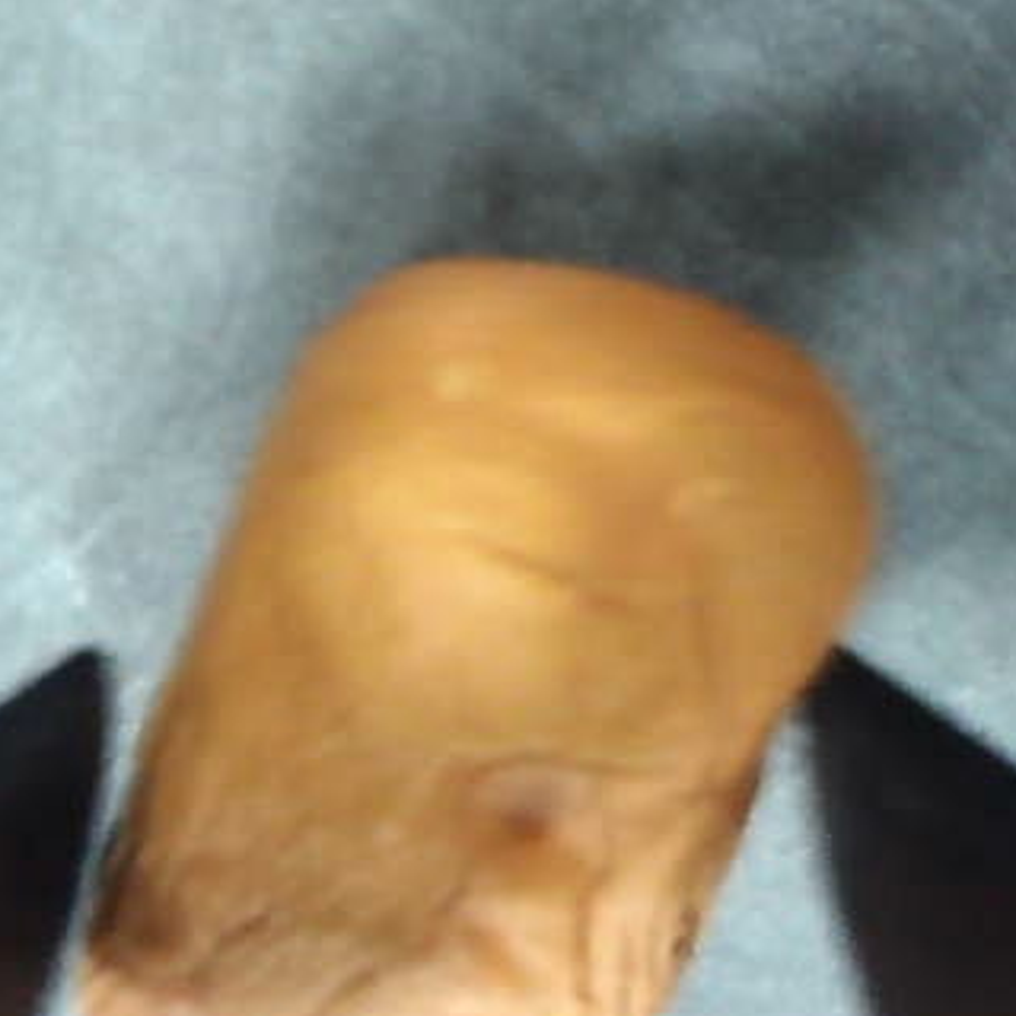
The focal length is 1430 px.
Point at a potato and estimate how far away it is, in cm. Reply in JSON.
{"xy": [488, 511], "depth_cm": 9.4}
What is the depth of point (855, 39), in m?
0.124
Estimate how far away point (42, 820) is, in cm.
10.5
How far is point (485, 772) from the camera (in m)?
0.095
